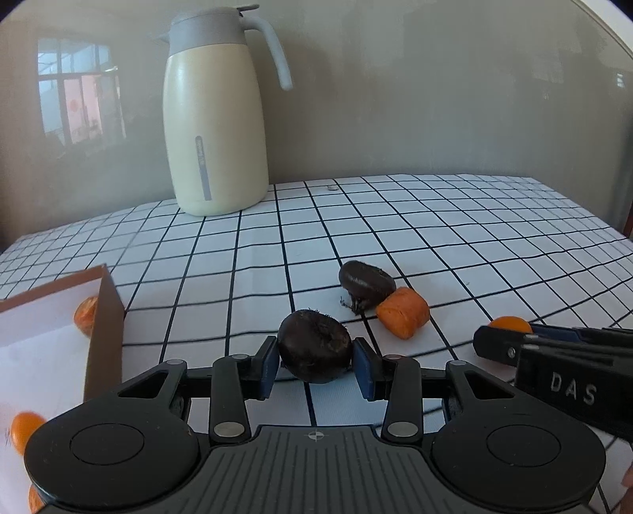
**Question:** The cream thermos jug is the target. Does the round dark brown fruit seen at (315, 345) need to go farther from the camera or closer to it to reach it? Answer with one word.
**Answer:** Farther.

**Question:** As the image shows it, is the round dark brown fruit seen at (315, 345) left or right of the cream thermos jug?
**Answer:** Right.

**Question:** Would the round dark brown fruit seen at (315, 345) be too wide for fingers opened to 3 in?
**Answer:** Nope.

**Question:** Tell me if the round dark brown fruit seen at (315, 345) is up or down from the cream thermos jug in this photo.
**Answer:** Down.

